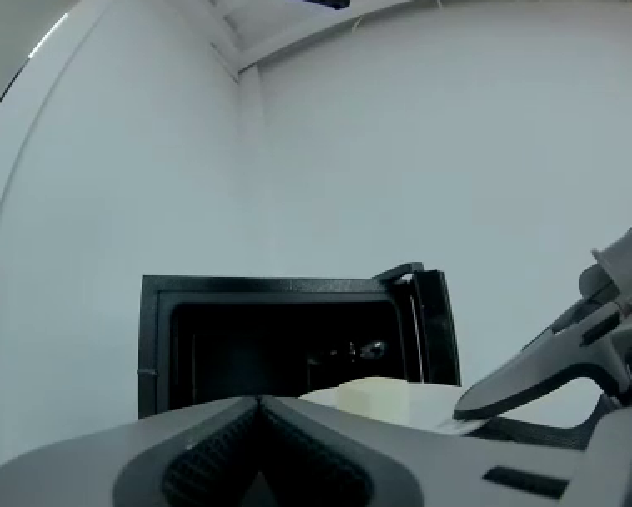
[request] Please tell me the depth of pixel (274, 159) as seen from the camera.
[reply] 1374 millimetres
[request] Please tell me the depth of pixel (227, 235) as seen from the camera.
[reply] 1012 millimetres
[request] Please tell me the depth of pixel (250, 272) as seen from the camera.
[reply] 1123 millimetres
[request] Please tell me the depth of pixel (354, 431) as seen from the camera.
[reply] 73 millimetres
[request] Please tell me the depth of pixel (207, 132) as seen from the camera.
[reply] 1007 millimetres
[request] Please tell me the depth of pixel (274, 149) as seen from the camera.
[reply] 1401 millimetres
